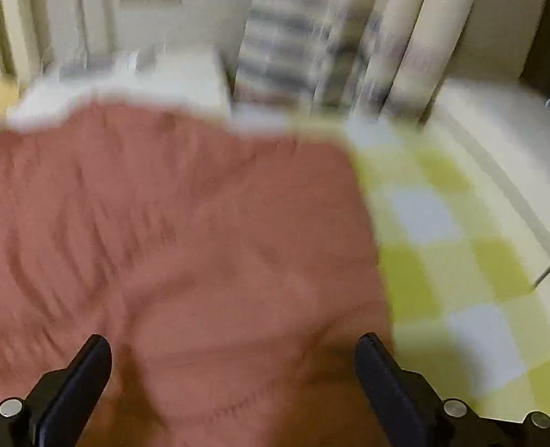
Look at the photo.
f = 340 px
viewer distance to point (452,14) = 0.258 m
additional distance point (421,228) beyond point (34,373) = 0.137 m
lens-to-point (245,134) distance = 0.226 m
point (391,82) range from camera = 0.345 m
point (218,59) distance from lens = 0.837 m
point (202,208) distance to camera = 0.174 m
